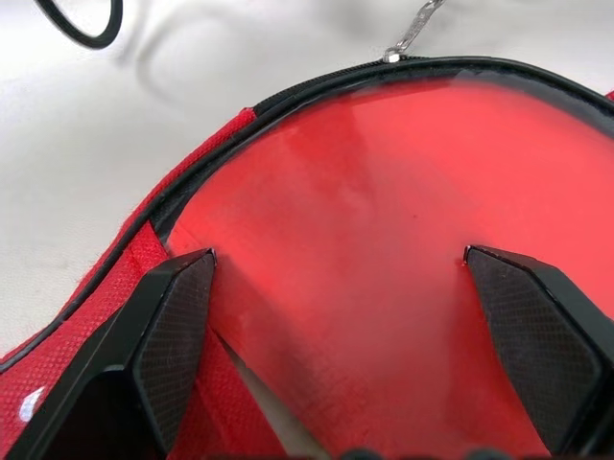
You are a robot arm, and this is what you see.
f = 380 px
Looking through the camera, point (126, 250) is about 96 mm away.
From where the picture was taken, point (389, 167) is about 111 mm away.
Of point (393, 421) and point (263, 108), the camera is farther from point (263, 108).
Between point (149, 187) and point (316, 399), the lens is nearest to point (316, 399).
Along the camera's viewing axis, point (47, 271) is 104 mm out.
